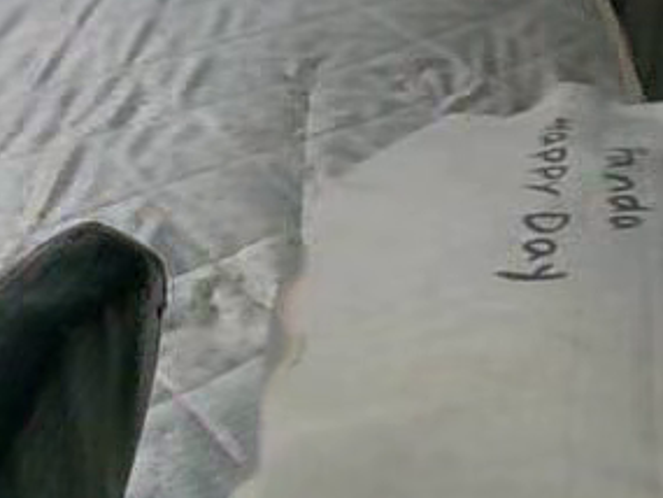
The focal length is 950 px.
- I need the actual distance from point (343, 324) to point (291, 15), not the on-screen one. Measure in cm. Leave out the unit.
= 60.1
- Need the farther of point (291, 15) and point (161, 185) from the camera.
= point (291, 15)
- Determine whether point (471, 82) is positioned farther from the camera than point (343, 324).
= Yes.
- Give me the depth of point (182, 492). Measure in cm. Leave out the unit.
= 54.1
